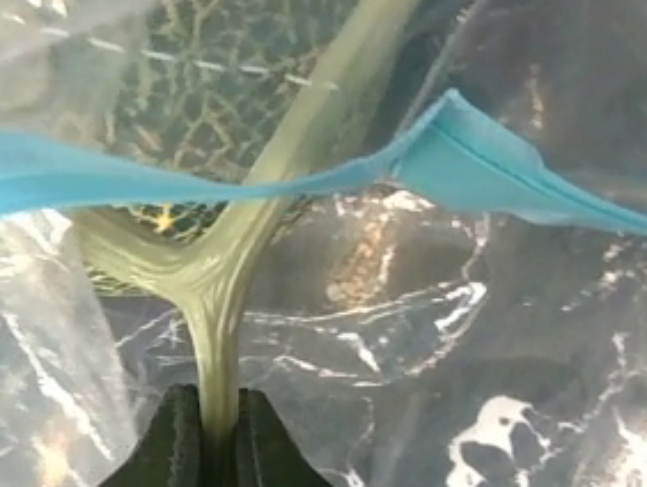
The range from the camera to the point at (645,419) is 22.1 cm.
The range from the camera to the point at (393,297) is 24.7 cm.
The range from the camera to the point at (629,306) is 21.8 cm.
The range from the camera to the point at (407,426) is 25.3 cm.
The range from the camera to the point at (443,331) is 24.2 cm.
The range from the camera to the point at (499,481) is 24.3 cm.
